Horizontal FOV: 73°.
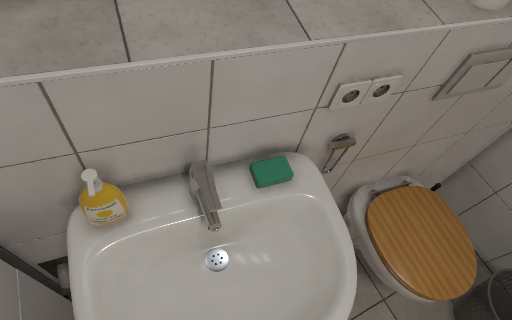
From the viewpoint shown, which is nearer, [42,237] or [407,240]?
[42,237]

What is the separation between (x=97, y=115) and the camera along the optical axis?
0.573 metres

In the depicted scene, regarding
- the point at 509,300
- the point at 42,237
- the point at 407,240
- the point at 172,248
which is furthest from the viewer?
the point at 509,300

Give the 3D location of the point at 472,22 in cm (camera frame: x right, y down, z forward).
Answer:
(44.4, -28.2, 71.2)

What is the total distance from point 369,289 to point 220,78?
53.50 inches

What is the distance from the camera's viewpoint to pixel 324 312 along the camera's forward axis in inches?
28.46

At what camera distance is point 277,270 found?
2.775ft

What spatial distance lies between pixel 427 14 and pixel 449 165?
1090 millimetres

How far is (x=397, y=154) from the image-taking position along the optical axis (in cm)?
122.9

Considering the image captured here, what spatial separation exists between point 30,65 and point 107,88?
101mm

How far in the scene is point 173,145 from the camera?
71.9 centimetres

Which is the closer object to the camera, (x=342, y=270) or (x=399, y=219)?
(x=342, y=270)

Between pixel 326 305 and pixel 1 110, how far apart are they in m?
0.684

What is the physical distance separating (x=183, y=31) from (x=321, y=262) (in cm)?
58.3

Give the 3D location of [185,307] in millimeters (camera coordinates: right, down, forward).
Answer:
(-158, 330, 776)

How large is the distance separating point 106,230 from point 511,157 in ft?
5.179

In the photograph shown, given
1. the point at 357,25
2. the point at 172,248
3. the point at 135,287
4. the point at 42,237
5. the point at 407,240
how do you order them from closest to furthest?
the point at 357,25
the point at 135,287
the point at 172,248
the point at 42,237
the point at 407,240

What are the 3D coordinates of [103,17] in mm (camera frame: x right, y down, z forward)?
(-243, -228, 553)

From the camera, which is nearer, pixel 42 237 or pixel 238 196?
pixel 238 196

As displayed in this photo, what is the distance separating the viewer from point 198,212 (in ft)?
2.537

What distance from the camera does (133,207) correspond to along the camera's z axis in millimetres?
757

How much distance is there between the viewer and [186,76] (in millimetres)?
567

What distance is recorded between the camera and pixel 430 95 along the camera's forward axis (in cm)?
92.5
